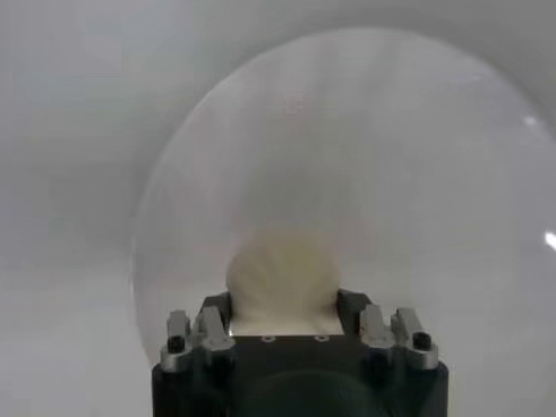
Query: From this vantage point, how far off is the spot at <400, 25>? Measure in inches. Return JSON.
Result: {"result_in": 10.4}
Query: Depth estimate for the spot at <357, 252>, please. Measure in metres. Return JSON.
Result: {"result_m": 0.264}
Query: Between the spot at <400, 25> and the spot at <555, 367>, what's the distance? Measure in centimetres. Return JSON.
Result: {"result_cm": 28.6}
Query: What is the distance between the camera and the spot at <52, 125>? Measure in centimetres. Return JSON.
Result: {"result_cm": 23.1}
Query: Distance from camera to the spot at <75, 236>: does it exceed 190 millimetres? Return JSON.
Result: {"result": true}
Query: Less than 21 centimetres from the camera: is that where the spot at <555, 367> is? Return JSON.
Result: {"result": false}
